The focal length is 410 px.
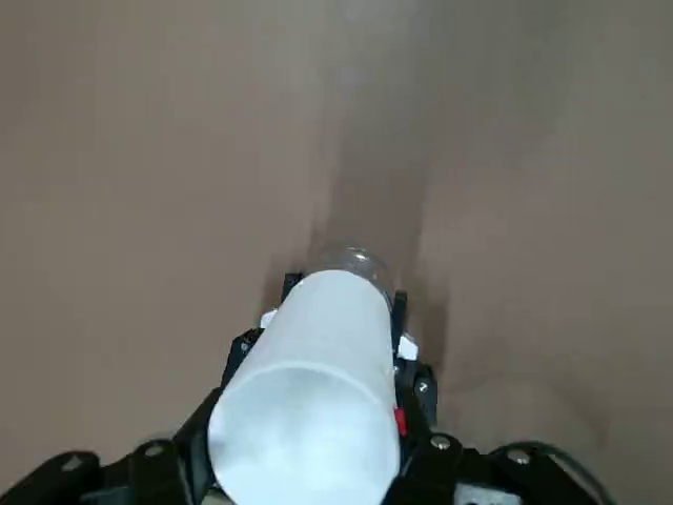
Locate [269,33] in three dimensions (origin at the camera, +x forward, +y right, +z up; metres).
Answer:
(0.275, -0.046, 0.151)

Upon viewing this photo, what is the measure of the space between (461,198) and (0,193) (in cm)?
35.1

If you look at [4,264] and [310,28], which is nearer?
[310,28]

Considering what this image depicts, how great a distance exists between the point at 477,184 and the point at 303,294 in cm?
16.0

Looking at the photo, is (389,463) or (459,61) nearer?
(389,463)

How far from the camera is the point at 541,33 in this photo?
256 mm

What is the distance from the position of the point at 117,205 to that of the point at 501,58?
291 mm

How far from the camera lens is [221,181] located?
0.967 ft

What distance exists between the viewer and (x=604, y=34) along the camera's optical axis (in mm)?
252

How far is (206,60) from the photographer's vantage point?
0.283 m

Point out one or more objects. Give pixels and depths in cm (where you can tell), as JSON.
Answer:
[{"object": "clear bottle", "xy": [358, 260]}, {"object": "white lid", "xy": [317, 380], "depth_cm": 11.4}]

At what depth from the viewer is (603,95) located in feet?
0.844

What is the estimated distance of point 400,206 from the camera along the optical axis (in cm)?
28.2

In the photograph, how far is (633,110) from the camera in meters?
0.257

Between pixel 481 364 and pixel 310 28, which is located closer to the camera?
pixel 310 28

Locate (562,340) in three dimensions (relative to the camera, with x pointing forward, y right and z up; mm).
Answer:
(283, 157, -60)

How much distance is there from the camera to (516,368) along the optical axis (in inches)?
11.39

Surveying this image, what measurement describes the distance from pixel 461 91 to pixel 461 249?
10.6cm
